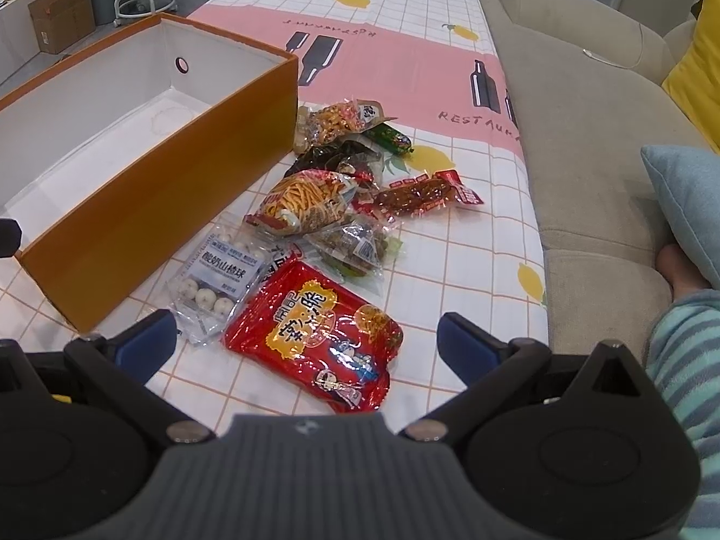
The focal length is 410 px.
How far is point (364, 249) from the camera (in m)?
0.327
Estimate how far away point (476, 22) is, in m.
0.768
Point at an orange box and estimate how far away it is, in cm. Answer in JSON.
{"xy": [120, 150], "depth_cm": 43.5}
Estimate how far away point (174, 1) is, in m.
1.593
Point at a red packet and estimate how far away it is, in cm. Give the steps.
Pixel: (303, 326)
Endpoints: (254, 298), (389, 377)
Span in pixels = √((389 − 254)² + (377 − 298)²) = 156 px
Real span ≈ 11.7 cm
Distance from the camera = focal length × real span ÷ span in pixels = 410 × 11.7 ÷ 156 = 30.8 cm
